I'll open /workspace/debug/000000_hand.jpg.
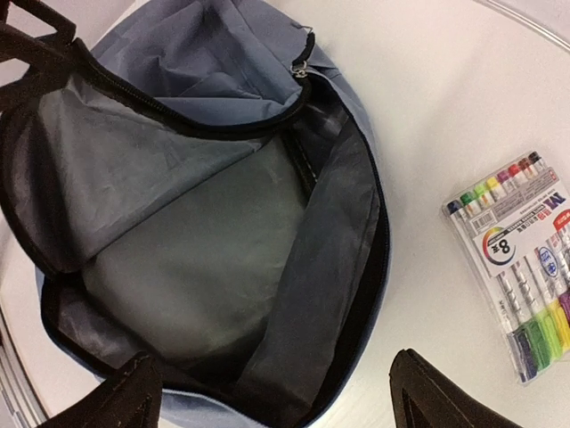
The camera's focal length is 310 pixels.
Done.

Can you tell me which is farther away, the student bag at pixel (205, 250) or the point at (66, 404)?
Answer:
point at (66, 404)
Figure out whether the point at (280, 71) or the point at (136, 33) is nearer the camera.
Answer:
point at (280, 71)
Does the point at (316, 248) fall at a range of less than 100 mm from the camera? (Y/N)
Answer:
N
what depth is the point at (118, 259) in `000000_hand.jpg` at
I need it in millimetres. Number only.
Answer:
241
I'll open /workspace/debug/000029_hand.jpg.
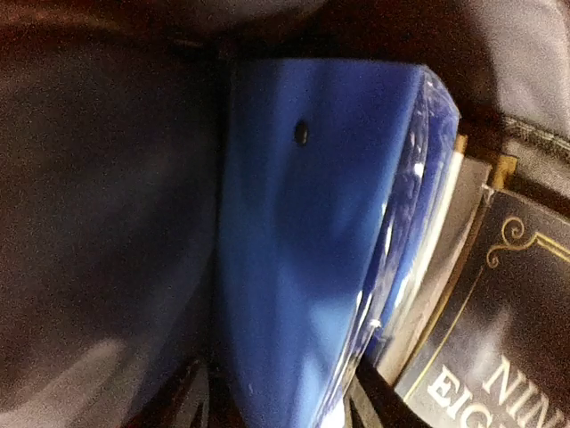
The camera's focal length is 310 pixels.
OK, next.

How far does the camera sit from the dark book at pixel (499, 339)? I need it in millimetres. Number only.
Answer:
80
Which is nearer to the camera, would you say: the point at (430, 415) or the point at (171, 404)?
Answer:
point at (171, 404)
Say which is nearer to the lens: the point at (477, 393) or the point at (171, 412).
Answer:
point at (171, 412)
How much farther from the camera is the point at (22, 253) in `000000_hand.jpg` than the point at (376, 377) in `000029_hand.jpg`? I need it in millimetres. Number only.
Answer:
260
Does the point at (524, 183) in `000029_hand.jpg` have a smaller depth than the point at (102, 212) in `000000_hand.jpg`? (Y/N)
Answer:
Y
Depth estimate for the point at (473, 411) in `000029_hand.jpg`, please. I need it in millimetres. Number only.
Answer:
82
